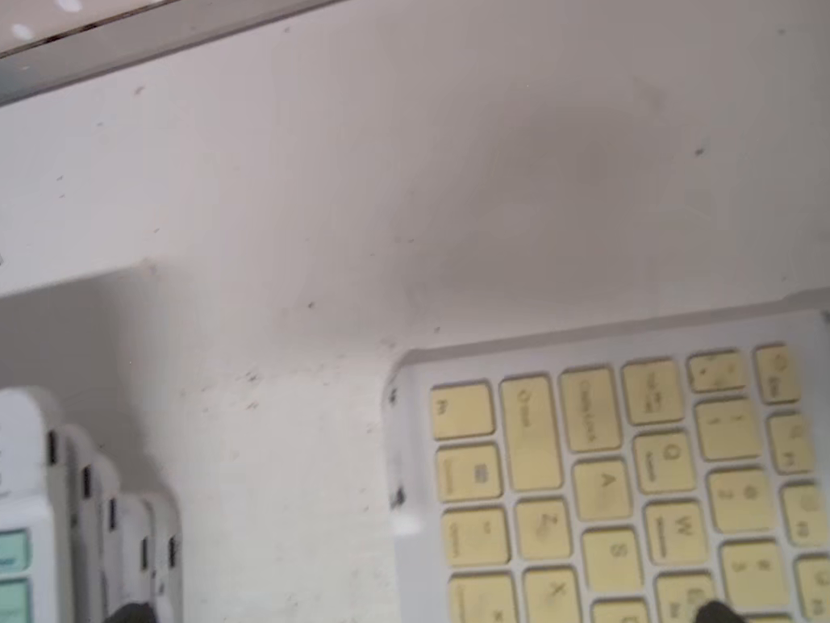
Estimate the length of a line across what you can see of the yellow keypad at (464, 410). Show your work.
Actual size ≈ 1.8 cm
Edges: (431, 414), (491, 408)
Size in pixels = √((491 - 431)² + (414 - 408)²) = 60 px
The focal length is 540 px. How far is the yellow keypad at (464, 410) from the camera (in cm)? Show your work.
Distance from the camera = focal length · actual size / size in pixels = 540 · 1.8 / 60 = 16.2 cm
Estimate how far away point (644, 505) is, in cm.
14.7
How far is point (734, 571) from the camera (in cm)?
14.0
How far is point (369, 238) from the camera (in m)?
0.176
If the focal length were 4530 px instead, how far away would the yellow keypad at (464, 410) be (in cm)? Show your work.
Distance from the camera = focal length · actual size / size in pixels = 4530 · 1.8 / 60 = 135.9 cm
